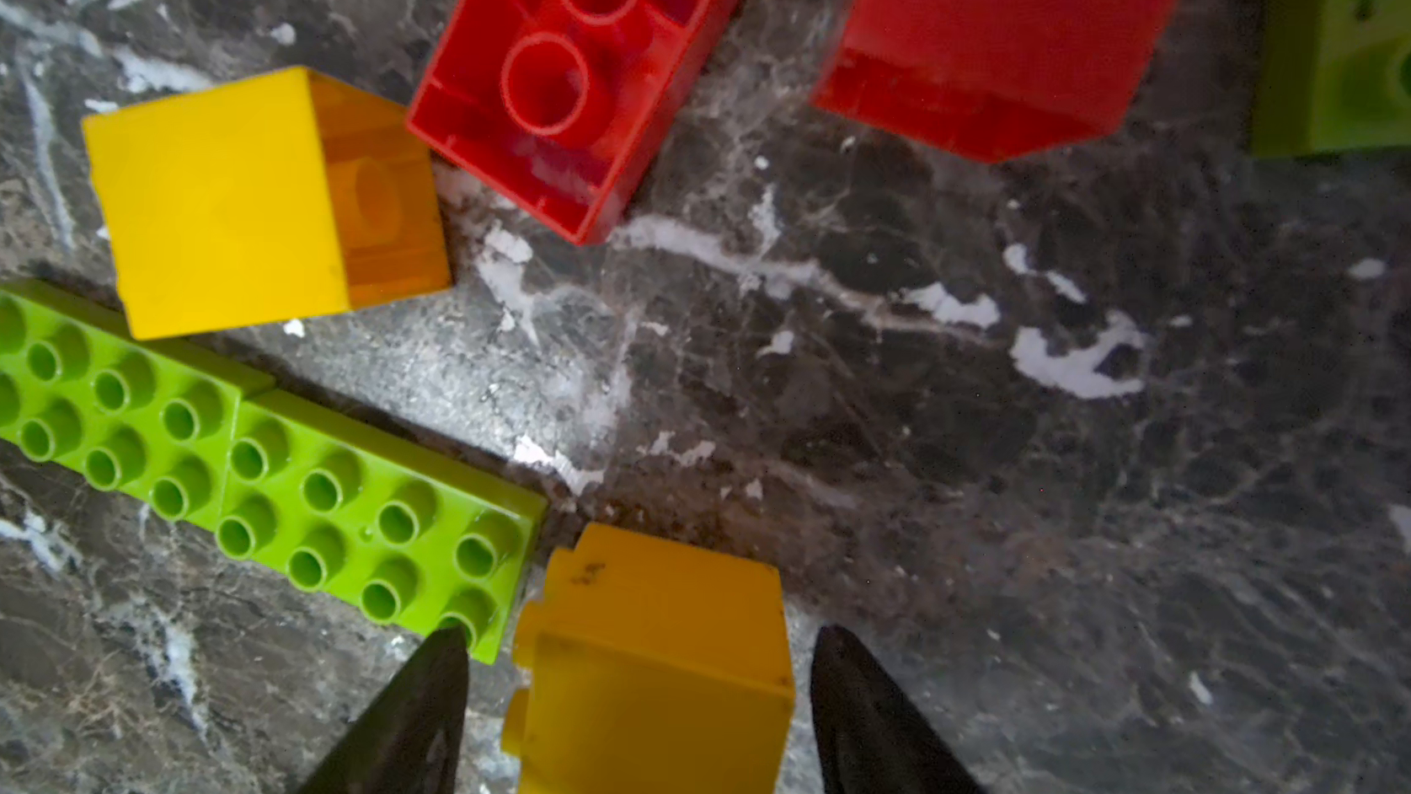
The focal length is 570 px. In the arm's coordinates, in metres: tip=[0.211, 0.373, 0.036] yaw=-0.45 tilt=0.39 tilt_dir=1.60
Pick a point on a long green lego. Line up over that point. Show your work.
Long green lego: pixel (243, 458)
Going straight down, the gripper lands at: (628, 659)
Offset right in the picture: about -0.078 m
Offset up in the picture: about 0.026 m
Picture right, in the arm's axes = (cos(yaw), sin(yaw)) = (cos(-0.45), sin(-0.45)) = (0.900, -0.435)
Picture up, in the arm's axes = (-sin(yaw), cos(yaw)) = (0.435, 0.900)
Move = offset right * picture right + offset up * picture up = -0.078 * (0.900, -0.435) + 0.026 * (0.435, 0.900) = (-0.059, 0.057) m
Target = tip + move = (0.211, 0.373) + (-0.059, 0.057) = (0.152, 0.430) m
Length of the move = sqrt((-0.059)^2 + 0.057^2) = 0.082 m
Already lined up (within 0.02 m)? 0.082 >= 0.02, so no
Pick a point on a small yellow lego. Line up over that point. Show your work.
Small yellow lego: pixel (654, 677)
Going straight down, the gripper lands at: (628, 659)
Offset right in the picture: about 0.007 m
Offset up in the picture: about 0.008 m (measured parallel to the ground, though from here the point appears below the landing spot)
Picture right, in the arm's axes = (cos(yaw), sin(yaw)) = (cos(-0.45), sin(-0.45)) = (0.900, -0.435)
Picture up, in the arm's axes = (-sin(yaw), cos(yaw)) = (0.435, 0.900)
Move = offset right * picture right + offset up * picture up = 0.007 * (0.900, -0.435) + 0.008 * (0.435, 0.900) = (0.010, 0.004) m
Target = tip + move = (0.211, 0.373) + (0.010, 0.004) = (0.221, 0.377) m
Length of the move = sqrt(0.010^2 + 0.004^2) = 0.011 m
Already lined up (within 0.02 m)? 0.011 < 0.02, so yes
